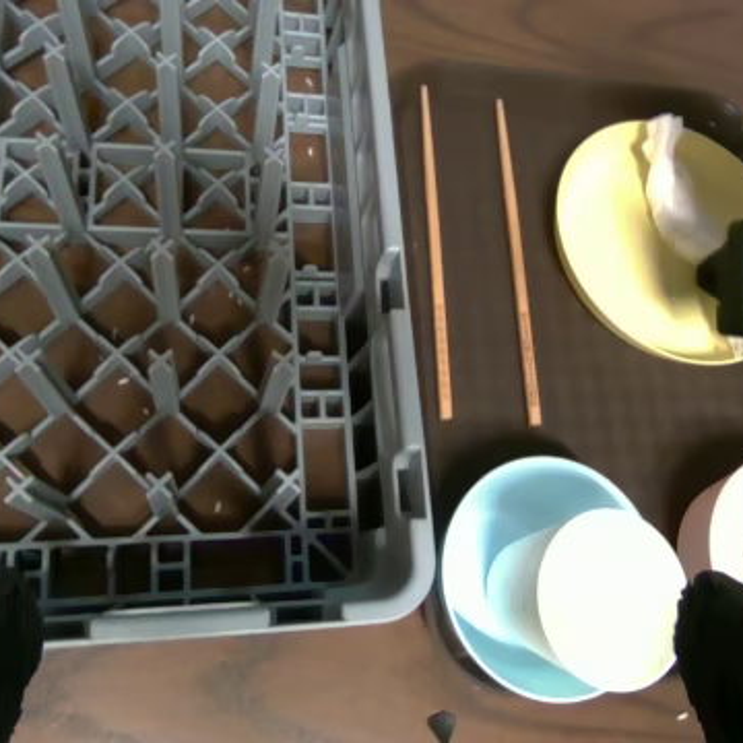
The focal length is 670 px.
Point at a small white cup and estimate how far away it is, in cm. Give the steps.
Pixel: (585, 580)
Endpoints: (553, 663), (639, 517)
Apparent size = √((639 - 553)² + (663 - 517)²) = 169 px
Real size ≈ 7.7 cm
Distance = focal length × real size / apparent size = 670 × 7.7 / 169 = 30.5 cm
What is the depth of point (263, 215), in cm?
37.4
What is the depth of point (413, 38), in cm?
48.8
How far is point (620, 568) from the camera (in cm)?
30.0
